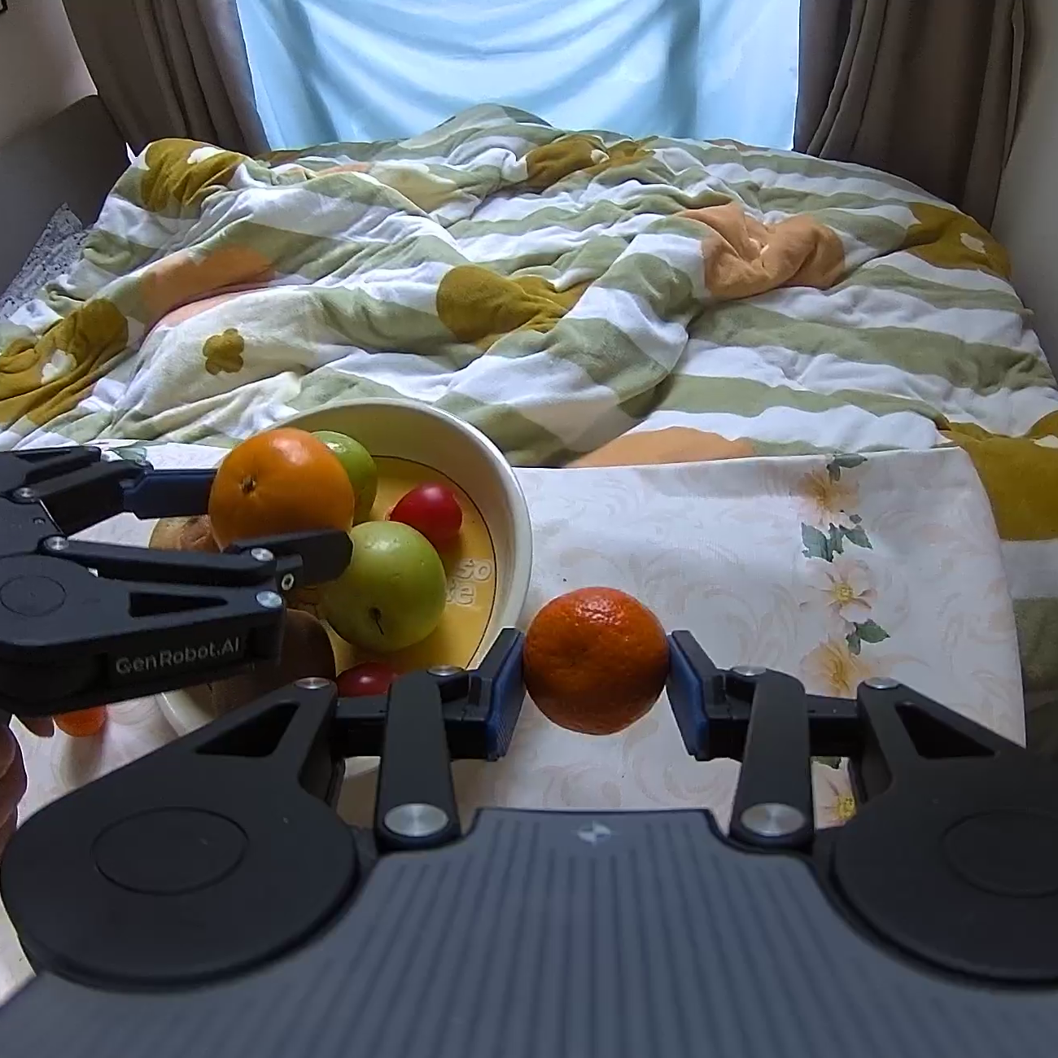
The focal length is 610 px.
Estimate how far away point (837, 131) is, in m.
0.984
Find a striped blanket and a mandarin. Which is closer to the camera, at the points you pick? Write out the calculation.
Striped blanket: pixel (590, 295), depth ≈ 61.1 cm
Mandarin: pixel (594, 648), depth ≈ 12.2 cm
Depths: 12.2 < 61.1
Answer: mandarin
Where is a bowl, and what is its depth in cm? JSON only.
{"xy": [413, 442], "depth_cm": 30.2}
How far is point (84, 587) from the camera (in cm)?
10.3
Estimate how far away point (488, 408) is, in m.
0.510
